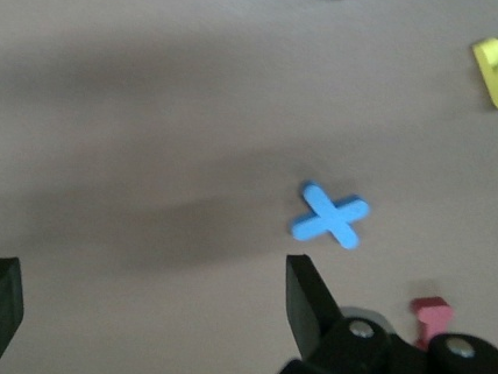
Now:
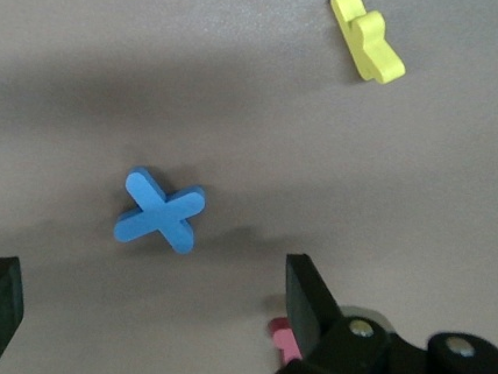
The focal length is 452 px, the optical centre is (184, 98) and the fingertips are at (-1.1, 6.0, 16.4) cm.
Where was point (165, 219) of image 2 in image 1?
[335, 222]
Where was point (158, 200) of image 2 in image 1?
[331, 207]
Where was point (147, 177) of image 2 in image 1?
[321, 189]
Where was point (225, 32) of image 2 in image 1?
[383, 70]
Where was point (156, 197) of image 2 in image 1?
[329, 205]
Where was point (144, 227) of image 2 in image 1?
[318, 228]
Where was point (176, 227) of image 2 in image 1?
[343, 227]
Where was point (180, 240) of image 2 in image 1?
[347, 238]
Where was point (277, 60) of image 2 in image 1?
[425, 92]
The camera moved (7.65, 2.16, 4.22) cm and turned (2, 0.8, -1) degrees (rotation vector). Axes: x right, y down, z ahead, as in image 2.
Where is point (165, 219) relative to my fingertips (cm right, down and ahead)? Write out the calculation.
Match in image 1: (335, 222)
Lens distortion: small
With the camera's turn undone = (335, 222) rotated by (-2, -0.8, 1) degrees = (327, 241)
Shift in x = 327 - 165 = 162 px
Pixels from centre = 327 - 184 = 143 px
Depth = (focal length * move right - pixels from centre * move ahead) / shift = (452 * 7.65 - 143 * 4.22) / 162 = (3457.8 - 603.46) / 162 = 2854.34 / 162 = 17.6 cm
Right of the camera = (x - centre x) * depth / focal length = (165 - 184) * 17.6 / 452 = -0.7 cm
Down from the camera = (y - centre y) * depth / focal length = (219 - 98) * 17.6 / 452 = 4.7 cm
From the fingertips = (right, down, depth) - fingertips = (-0.7, 4.7, 17.6) - (-1.1, 6.0, 16.4) = (0.4, -1.3, 1.2) cm
Between the fingers? maybe
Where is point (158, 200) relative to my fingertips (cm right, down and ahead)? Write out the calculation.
Match in image 1: (331, 207)
Lens distortion: small
With the camera's turn undone = (331, 207) rotated by (-2, -0.8, 1) degrees = (323, 226)
Shift in x = 323 - 158 = 165 px
Pixels from centre = 323 - 184 = 139 px
Depth = (focal length * move right - pixels from centre * move ahead) / shift = (452 * 7.65 - 139 * 4.22) / 165 = (3457.8 - 586.58) / 165 = 2871.22 / 165 = 17.4 cm
Right of the camera = (x - centre x) * depth / focal length = (158 - 184) * 17.4 / 452 = -1.0 cm
Down from the camera = (y - centre y) * depth / focal length = (200 - 98) * 17.4 / 452 = 3.9 cm
From the fingertips = (right, down, depth) - fingertips = (-1.0, 3.9, 17.4) - (-1.1, 6.0, 16.4) = (0.1, -2.1, 1.0) cm
Between the fingers? no
